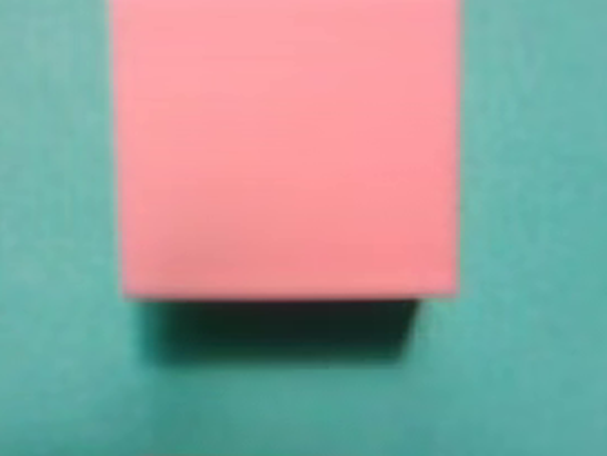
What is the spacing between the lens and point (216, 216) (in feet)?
0.322

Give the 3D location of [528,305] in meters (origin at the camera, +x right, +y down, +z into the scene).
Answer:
(0.026, 0.009, 0.126)

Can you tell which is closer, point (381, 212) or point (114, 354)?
point (381, 212)

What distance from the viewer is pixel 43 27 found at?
125 mm

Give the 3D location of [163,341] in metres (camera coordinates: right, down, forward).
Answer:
(-0.017, 0.013, 0.129)

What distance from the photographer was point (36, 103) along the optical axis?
12.6 centimetres

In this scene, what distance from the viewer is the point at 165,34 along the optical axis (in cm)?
9.6

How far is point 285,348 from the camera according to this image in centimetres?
12.8

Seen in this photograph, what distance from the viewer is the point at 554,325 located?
0.126 m

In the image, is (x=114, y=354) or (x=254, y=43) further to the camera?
(x=114, y=354)

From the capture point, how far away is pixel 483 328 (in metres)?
0.127

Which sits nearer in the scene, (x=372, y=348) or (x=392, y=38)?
(x=392, y=38)

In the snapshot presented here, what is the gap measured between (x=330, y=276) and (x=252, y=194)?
1.0 centimetres

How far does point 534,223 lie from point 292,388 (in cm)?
3.4

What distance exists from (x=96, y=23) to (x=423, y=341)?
0.052 m

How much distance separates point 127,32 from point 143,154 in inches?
0.42

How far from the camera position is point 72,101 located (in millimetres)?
126

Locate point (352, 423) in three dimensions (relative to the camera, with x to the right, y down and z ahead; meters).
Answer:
(0.006, 0.023, 0.129)

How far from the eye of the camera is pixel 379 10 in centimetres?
9.5

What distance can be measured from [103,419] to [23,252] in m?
0.022
